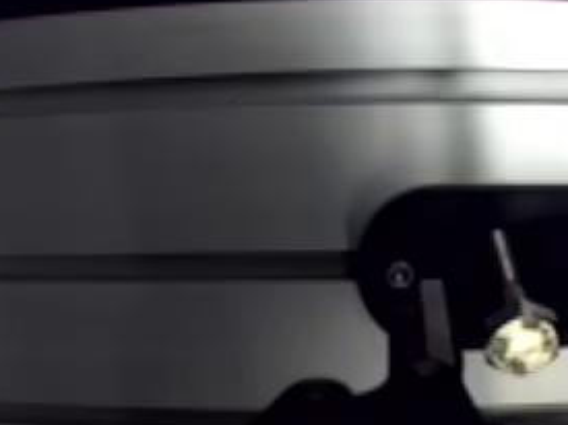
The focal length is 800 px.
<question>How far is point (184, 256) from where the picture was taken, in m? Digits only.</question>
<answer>0.233</answer>
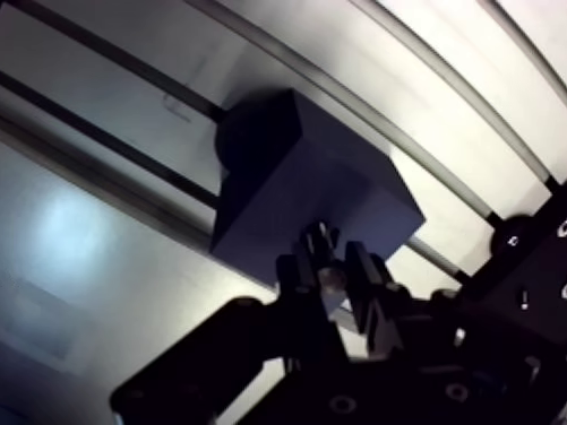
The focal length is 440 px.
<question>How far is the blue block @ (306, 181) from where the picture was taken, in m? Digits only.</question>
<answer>0.185</answer>
